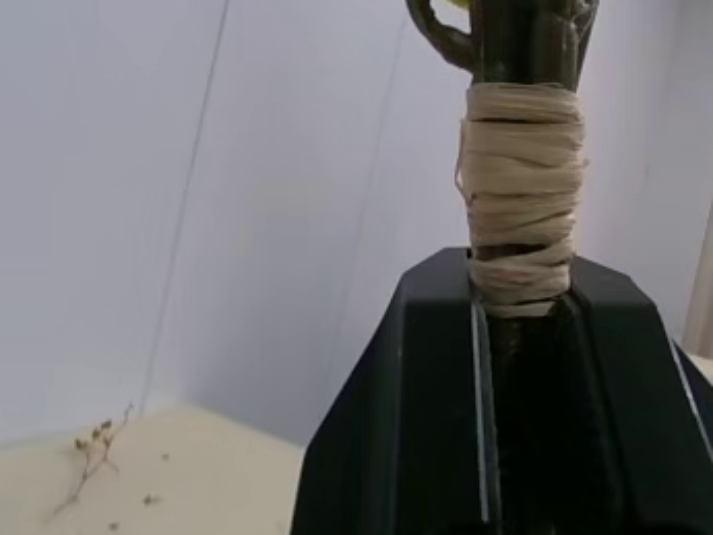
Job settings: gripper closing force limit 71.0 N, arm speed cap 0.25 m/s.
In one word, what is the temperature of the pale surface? Unknown
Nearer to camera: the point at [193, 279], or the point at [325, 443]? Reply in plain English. The nearer one is the point at [325, 443].
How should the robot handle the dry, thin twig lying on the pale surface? Pick it up with a light grip, because it looks brittle and could snap.
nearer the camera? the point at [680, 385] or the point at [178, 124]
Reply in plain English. It's the point at [680, 385].
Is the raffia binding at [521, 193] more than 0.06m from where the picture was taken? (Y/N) Y.
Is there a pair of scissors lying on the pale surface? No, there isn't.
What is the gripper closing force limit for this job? 71.0 N
